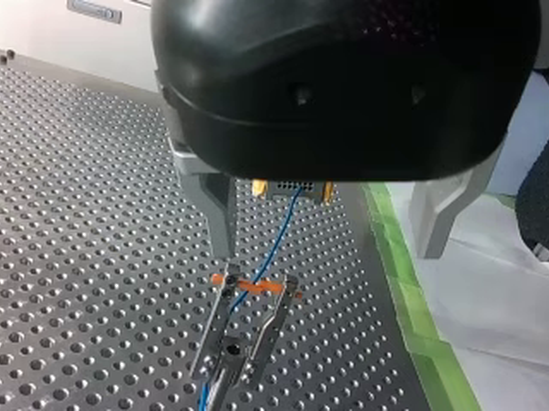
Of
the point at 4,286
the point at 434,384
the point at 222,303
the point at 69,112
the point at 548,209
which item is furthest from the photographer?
the point at 548,209

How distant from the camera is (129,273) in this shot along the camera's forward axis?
0.444 metres

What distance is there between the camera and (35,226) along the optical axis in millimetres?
464

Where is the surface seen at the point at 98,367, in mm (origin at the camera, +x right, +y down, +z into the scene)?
(-119, 110, 354)

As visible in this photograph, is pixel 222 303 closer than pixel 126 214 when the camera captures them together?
Yes

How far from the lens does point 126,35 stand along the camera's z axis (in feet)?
3.800

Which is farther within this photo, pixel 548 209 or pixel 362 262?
pixel 548 209

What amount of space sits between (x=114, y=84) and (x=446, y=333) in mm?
591

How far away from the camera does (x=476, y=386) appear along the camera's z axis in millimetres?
453

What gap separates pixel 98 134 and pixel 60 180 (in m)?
0.128

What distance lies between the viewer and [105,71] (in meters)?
1.158

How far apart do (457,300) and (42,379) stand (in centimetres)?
42.7

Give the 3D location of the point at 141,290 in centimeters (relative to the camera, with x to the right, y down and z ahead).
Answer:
(-11.0, 7.0, 43.2)

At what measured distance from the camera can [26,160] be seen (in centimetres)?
54.7

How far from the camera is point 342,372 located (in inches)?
16.58

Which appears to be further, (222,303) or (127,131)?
(127,131)

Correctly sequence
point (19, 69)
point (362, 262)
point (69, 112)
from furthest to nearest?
point (19, 69) > point (69, 112) > point (362, 262)

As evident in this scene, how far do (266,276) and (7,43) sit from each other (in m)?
0.703

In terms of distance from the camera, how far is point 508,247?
79.1 cm

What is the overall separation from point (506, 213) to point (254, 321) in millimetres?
615

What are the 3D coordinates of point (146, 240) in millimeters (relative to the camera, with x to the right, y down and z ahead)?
(-120, 33, 490)

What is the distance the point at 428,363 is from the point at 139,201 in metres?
0.326

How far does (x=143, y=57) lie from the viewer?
1.171 meters
